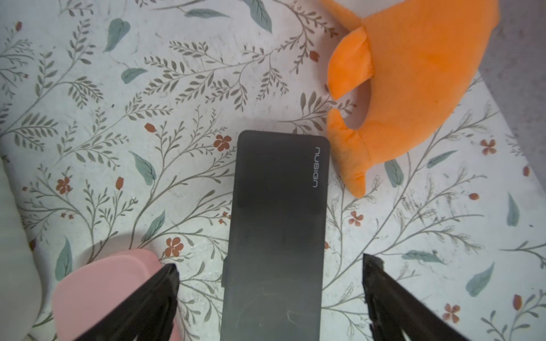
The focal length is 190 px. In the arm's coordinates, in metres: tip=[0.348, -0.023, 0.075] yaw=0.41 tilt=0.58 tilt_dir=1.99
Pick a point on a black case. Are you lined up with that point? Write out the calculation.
Black case: pixel (272, 281)
Spot straight below the gripper: (272, 249)
Offset right in the picture ≈ 0.000 m
Offset up in the picture ≈ -0.021 m
Picture right, in the arm's axes = (cos(yaw), sin(yaw)) = (cos(0.41), sin(0.41)) = (0.917, 0.399)
Picture up, in the arm's axes = (-sin(yaw), cos(yaw)) = (-0.399, 0.917)
Move = offset right × picture right + offset up × picture up = 0.000 × (0.917, 0.399) + (-0.021) × (-0.399, 0.917) = (0.008, -0.019) m
Target = tip + move = (0.348, -0.023) + (0.008, -0.019) = (0.356, -0.042) m
Length of the move = √(0.008² + (-0.019)²) = 0.021 m
Lined up (within 0.02 m)? 0.021 ≥ 0.02, so no
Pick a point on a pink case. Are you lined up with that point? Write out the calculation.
Pink case: pixel (88, 294)
Spot straight below the gripper: (272, 249)
Offset right in the picture ≈ -0.147 m
Offset up in the picture ≈ -0.037 m
Picture right, in the arm's axes = (cos(yaw), sin(yaw)) = (cos(0.41), sin(0.41)) = (0.917, 0.399)
Picture up, in the arm's axes = (-sin(yaw), cos(yaw)) = (-0.399, 0.917)
Move = offset right × picture right + offset up × picture up = -0.147 × (0.917, 0.399) + (-0.037) × (-0.399, 0.917) = (-0.120, -0.093) m
Target = tip + move = (0.348, -0.023) + (-0.120, -0.093) = (0.228, -0.116) m
Length of the move = √((-0.120)² + (-0.093)²) = 0.152 m
Lined up (within 0.02 m)? 0.152 ≥ 0.02, so no
